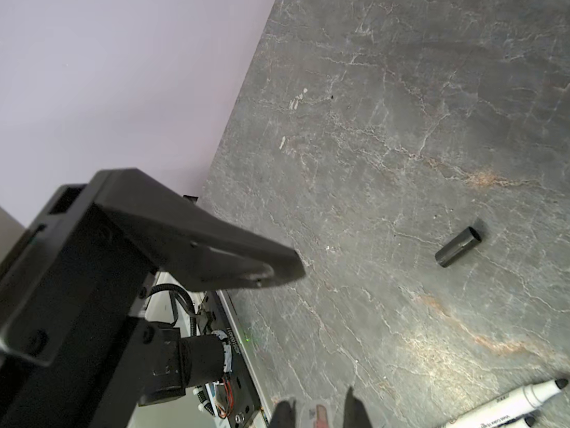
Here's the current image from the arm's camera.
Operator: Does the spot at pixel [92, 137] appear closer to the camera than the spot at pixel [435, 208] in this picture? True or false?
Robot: False
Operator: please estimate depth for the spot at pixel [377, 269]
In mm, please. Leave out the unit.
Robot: 321
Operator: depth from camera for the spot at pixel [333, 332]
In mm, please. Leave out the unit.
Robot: 358
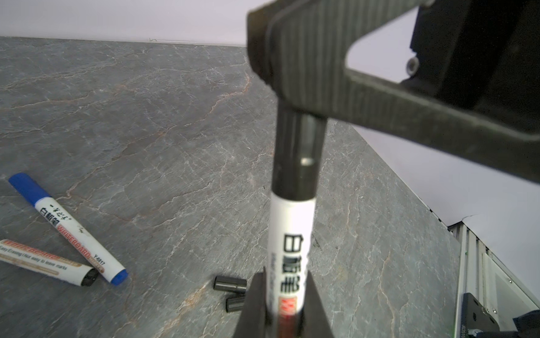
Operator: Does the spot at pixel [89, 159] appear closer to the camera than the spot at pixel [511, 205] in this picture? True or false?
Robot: True
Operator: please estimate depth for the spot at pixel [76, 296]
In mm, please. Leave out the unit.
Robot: 184
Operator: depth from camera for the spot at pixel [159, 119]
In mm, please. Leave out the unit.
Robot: 317
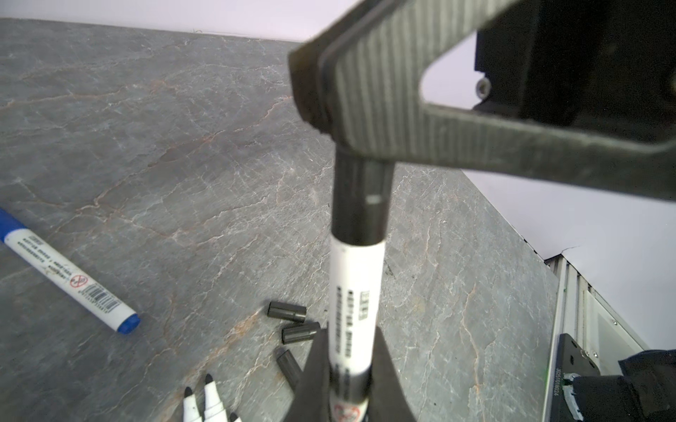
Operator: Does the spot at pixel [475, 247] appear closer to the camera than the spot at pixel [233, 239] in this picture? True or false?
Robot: False
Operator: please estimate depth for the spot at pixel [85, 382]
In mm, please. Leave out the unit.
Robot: 155
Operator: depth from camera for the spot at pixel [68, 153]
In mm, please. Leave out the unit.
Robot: 218
